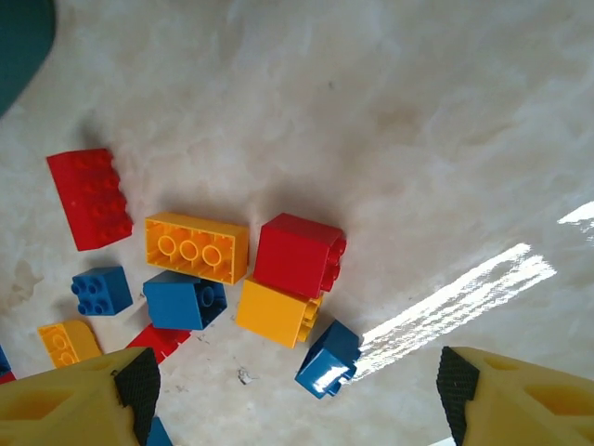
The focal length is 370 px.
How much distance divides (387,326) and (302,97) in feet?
0.467

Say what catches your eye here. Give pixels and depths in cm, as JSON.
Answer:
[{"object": "orange block", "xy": [277, 313], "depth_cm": 20.4}, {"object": "red cube", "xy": [298, 255], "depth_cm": 19.1}, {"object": "long orange brick", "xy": [196, 245], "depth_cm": 22.0}, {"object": "small blue brick", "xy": [328, 359], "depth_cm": 20.2}]

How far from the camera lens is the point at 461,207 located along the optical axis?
0.189 m

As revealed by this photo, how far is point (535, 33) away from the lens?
16.1cm

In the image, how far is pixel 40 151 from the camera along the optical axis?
0.889ft

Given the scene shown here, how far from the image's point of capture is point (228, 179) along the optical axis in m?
0.227

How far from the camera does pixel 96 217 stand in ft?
0.772

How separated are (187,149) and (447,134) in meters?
0.153

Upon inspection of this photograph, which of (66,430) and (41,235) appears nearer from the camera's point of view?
(66,430)

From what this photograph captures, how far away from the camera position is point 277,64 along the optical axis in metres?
0.200

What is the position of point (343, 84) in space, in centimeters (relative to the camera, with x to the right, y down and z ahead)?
(2.5, -7.5, 19.2)

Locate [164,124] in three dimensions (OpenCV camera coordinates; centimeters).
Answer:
(-8.4, -6.5, 23.2)

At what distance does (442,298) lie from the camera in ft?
0.672

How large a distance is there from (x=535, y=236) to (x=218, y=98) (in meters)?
0.188

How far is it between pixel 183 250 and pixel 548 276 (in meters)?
0.203

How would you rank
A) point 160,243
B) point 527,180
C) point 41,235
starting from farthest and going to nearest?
point 41,235 > point 160,243 > point 527,180

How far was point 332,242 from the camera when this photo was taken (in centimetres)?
19.0

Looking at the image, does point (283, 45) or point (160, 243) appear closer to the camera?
point (283, 45)
